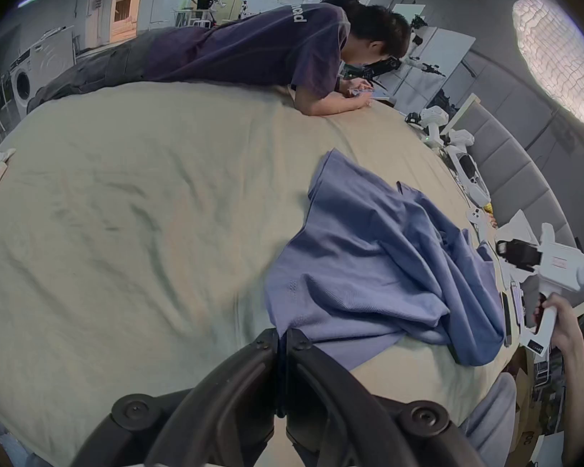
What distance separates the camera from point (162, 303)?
0.148m

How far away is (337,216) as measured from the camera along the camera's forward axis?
263mm

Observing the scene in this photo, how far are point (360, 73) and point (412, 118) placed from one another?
185.0 cm

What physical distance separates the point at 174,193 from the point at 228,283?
4.94 inches

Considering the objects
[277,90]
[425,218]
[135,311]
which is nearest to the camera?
[135,311]

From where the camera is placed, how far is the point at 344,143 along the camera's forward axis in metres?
0.396

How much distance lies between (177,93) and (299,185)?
36.1 centimetres

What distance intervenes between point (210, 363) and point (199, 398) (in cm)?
11.2

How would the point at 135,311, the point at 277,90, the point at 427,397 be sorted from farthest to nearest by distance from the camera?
the point at 277,90 → the point at 427,397 → the point at 135,311

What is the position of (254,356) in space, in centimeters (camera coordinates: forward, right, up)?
(7.6, -1.6, -5.3)

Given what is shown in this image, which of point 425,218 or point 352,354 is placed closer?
point 352,354

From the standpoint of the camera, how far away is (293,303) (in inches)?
7.20

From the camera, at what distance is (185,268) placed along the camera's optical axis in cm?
17.1

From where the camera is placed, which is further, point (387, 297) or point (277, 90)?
point (277, 90)

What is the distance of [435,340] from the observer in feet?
0.709

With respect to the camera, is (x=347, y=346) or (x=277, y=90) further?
(x=277, y=90)

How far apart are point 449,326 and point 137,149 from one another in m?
0.527

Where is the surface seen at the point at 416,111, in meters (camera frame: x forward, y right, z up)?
(2.103, 1.667, 1.656)

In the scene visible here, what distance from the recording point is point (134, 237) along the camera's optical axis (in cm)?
16.7

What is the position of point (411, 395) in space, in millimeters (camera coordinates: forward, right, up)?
(171, 154, -201)

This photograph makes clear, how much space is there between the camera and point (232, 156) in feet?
0.879

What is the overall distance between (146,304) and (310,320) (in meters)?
0.152

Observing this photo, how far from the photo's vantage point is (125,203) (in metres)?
0.181
